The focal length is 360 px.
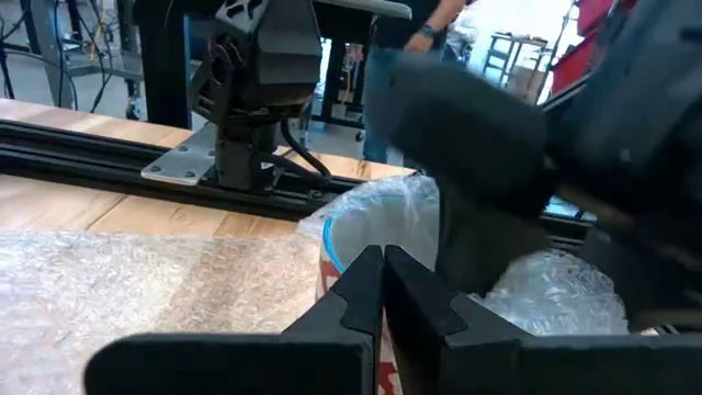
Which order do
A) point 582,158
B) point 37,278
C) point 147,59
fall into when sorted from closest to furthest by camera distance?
point 582,158 → point 37,278 → point 147,59

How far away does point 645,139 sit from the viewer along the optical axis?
0.105m

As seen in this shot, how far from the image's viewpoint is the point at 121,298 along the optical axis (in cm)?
21.8

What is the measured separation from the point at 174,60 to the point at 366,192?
0.587 m

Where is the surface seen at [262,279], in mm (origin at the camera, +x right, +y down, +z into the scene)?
(-66, 56, 256)

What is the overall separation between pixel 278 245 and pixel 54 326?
0.147 meters

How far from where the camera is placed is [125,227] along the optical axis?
28.0 cm

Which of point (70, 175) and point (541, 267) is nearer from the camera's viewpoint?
point (541, 267)

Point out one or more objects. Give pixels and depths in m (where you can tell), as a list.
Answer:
- bubble wrap [376, 190]: 0.158 m
- bunched wrap [407, 189]: 0.159 m
- person [396, 44]

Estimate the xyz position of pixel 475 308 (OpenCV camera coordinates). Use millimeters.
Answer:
(23, 20, 67)

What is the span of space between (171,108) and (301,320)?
68.4cm

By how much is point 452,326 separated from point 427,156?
52 millimetres

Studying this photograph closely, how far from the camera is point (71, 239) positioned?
25.7cm

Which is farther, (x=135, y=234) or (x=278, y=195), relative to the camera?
(x=278, y=195)

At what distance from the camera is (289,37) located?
26.8 centimetres

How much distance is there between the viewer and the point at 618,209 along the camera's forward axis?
12.2cm

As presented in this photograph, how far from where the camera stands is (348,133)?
3.158 meters

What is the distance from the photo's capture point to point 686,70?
9.9cm
